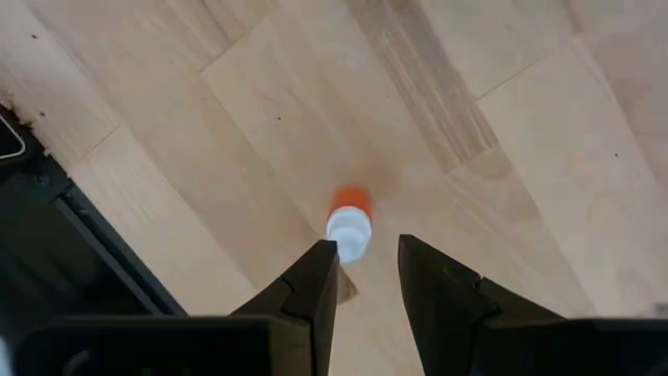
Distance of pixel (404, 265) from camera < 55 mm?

No.

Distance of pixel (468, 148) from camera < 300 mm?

Yes.

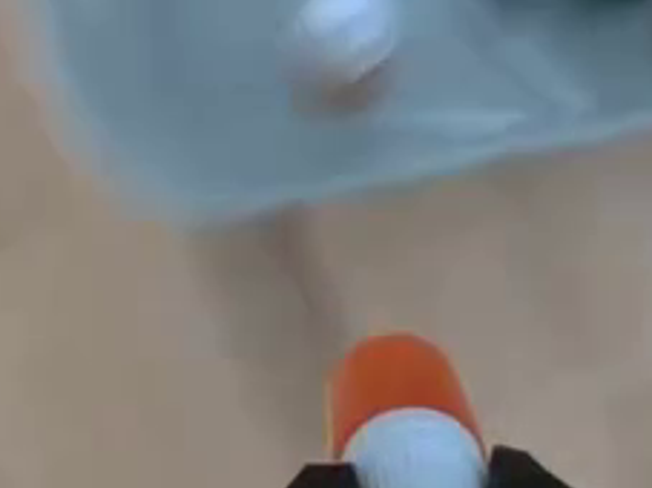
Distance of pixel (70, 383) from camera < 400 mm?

Yes.

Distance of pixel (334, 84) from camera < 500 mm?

Yes.

